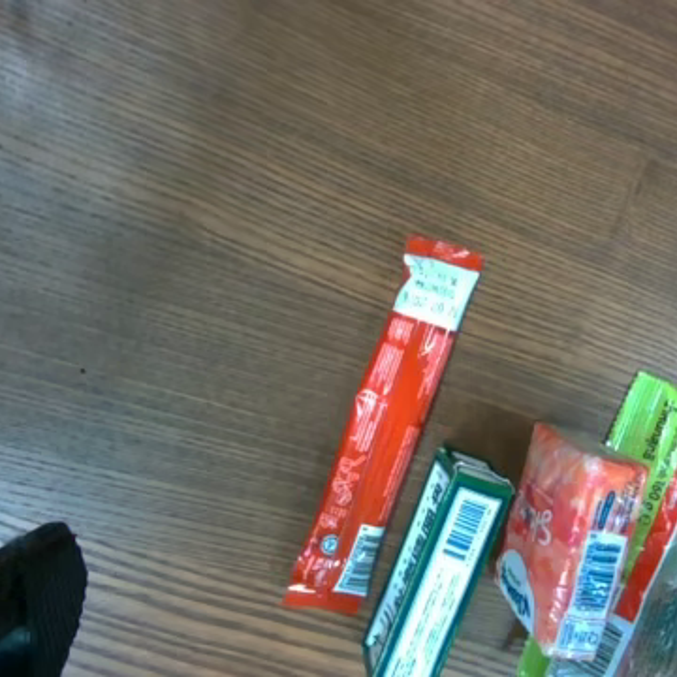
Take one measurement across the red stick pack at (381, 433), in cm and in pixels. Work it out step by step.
Actual size ~ 15.3 cm
Opposite edges: (321, 606), (448, 244)
Apparent size = sqrt((448 - 321)**2 + (606 - 244)**2) = 384 px
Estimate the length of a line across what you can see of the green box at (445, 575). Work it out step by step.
Actual size ~ 3.2 cm
Opposite edges: (398, 557), (473, 586)
Apparent size = sqrt((473 - 398)**2 + (586 - 557)**2) = 80 px
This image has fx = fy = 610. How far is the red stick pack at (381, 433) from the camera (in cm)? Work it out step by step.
Distance from the camera = focal length * actual size / apparent size = 610 * 15.3 / 384 = 24.3 cm
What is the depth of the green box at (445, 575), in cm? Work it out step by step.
Distance from the camera = focal length * actual size / apparent size = 610 * 3.2 / 80 = 24.4 cm
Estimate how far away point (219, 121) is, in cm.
22.3
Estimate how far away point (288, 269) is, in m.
0.234
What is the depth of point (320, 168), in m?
0.232
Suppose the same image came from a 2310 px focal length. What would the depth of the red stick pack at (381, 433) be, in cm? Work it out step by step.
Distance from the camera = focal length * actual size / apparent size = 2310 * 15.3 / 384 = 92.0 cm
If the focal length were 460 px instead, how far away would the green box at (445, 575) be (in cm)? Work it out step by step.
Distance from the camera = focal length * actual size / apparent size = 460 * 3.2 / 80 = 18.4 cm
